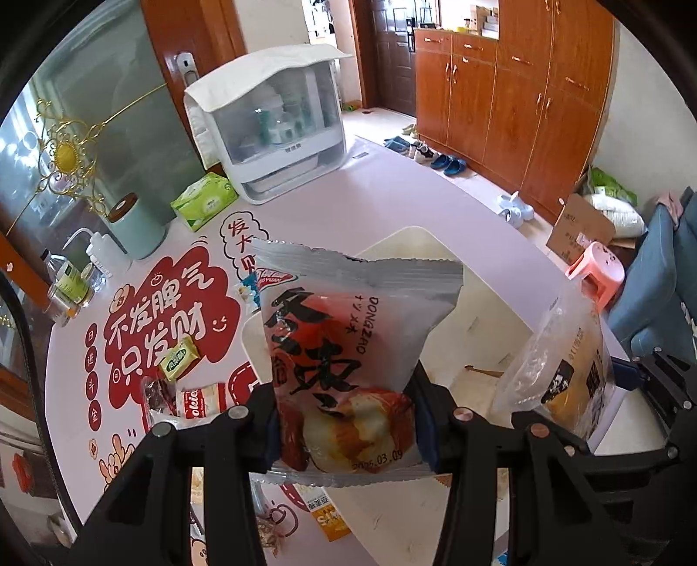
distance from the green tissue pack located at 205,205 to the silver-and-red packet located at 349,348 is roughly 54.7 cm
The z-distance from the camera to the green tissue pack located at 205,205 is 49.1 cm.
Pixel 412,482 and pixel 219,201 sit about 60.4 cm from each other.
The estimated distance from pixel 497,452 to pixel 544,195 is 185.1 cm.
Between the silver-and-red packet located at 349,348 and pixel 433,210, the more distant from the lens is pixel 433,210.
